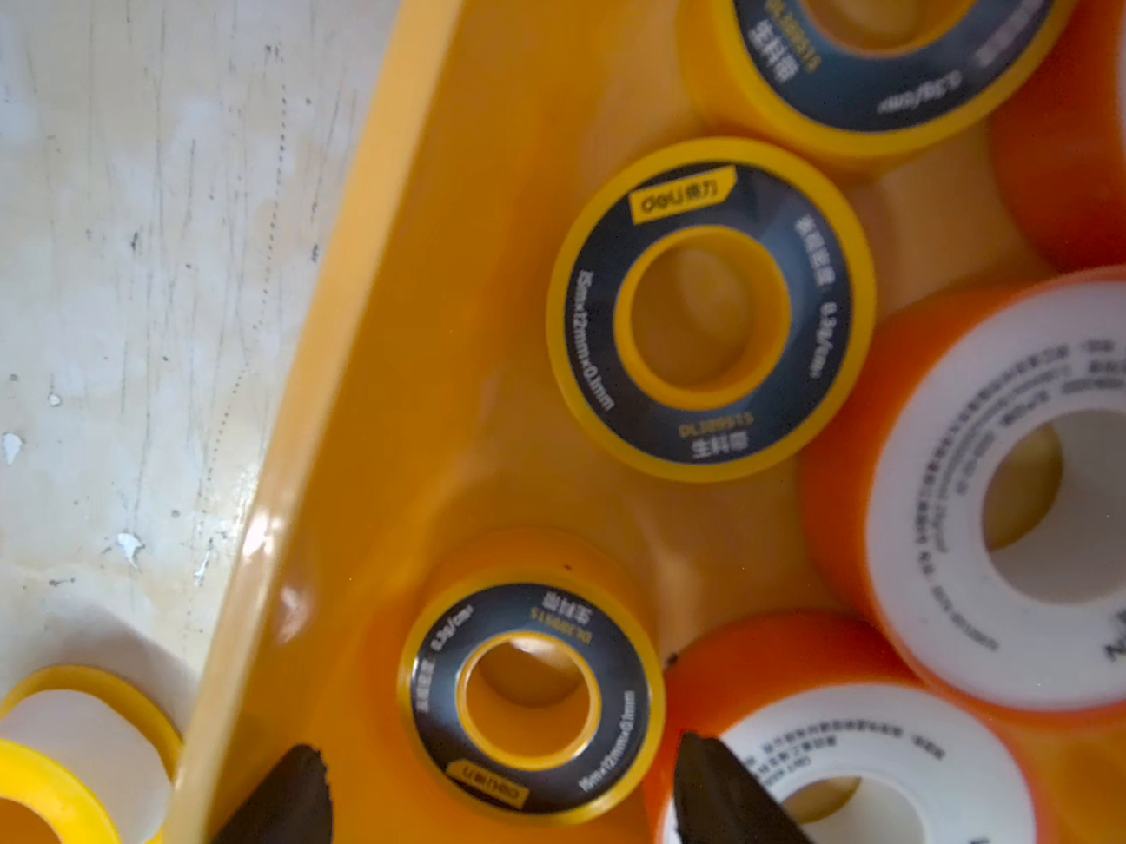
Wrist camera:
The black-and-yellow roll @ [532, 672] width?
around 5.4 cm

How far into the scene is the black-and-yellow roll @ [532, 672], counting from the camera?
around 13.6 cm

